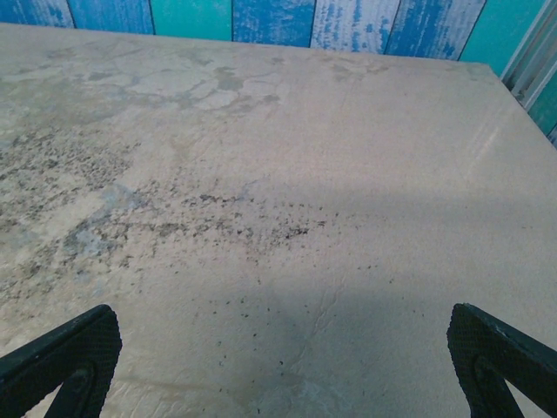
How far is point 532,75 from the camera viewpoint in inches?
16.28

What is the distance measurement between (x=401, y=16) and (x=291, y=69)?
15.1 cm

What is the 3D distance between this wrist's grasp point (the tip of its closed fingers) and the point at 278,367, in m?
0.087

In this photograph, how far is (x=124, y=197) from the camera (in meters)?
0.232

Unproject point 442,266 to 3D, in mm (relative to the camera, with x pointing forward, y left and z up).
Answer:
(216, -104, -38)

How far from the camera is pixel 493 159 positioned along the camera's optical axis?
293 millimetres

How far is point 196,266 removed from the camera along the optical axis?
202 millimetres

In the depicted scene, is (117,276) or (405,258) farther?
(405,258)

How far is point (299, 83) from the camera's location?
1.155 ft

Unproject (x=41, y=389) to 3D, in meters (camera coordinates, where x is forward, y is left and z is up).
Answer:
(0.067, 0.047, -0.036)

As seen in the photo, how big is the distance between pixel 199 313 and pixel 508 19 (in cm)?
46.6

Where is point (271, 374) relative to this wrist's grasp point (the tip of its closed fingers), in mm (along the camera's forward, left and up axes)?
(71, 5, -49)

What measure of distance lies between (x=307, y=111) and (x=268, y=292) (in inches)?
7.43

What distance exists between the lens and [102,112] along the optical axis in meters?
0.293

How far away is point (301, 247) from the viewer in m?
0.217

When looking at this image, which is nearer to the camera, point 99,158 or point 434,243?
point 434,243

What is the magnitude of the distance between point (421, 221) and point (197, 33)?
34.6 centimetres

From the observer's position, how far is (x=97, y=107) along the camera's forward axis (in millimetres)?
297

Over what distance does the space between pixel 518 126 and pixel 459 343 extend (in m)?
0.327

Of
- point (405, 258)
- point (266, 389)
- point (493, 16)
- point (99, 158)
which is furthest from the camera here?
point (493, 16)

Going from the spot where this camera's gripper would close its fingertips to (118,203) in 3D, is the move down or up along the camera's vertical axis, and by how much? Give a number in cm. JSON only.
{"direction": "up", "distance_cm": 3.5}

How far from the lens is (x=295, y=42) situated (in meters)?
0.420

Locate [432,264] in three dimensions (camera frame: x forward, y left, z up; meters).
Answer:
(0.216, -0.098, -0.036)

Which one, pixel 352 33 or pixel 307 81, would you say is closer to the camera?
pixel 307 81

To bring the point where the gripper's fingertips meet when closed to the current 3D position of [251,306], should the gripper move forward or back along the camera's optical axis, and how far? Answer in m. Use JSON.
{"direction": "forward", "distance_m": 0.093}

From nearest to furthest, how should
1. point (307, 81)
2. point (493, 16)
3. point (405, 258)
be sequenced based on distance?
point (405, 258)
point (307, 81)
point (493, 16)

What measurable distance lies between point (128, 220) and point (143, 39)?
0.883ft
